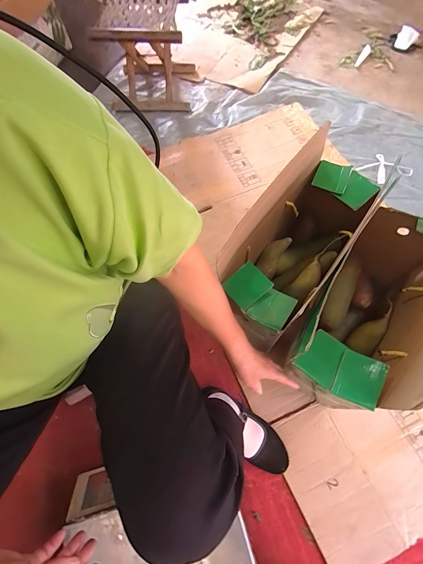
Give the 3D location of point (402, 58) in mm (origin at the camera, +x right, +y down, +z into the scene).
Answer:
(770, -897, 1199)

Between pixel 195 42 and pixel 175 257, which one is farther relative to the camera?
pixel 195 42

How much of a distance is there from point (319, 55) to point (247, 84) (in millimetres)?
370

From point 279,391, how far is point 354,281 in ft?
1.02

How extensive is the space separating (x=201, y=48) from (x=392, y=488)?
1.70 metres

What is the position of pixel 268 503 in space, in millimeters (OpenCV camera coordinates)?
(123, 481, 582)

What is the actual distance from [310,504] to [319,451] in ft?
0.34

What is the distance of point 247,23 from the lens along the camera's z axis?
1325 millimetres

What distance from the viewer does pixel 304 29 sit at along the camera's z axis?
1.30m

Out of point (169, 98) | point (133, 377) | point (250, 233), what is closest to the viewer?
point (133, 377)

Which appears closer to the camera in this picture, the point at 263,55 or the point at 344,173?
the point at 344,173

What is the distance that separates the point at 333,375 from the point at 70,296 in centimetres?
39.0

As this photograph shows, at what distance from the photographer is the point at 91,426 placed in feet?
2.19

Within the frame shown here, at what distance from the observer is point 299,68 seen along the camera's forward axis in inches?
47.51

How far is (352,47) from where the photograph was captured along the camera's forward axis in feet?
4.01

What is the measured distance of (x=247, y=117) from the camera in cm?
107.1

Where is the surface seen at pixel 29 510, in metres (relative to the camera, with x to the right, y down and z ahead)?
(-0.388, 0.486, 0.563)

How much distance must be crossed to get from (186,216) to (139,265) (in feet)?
0.28

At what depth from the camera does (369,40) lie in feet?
4.09

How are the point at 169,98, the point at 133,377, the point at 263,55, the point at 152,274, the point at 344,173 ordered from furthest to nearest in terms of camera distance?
the point at 263,55, the point at 169,98, the point at 344,173, the point at 133,377, the point at 152,274

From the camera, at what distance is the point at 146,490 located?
276 mm

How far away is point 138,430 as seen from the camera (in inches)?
12.67
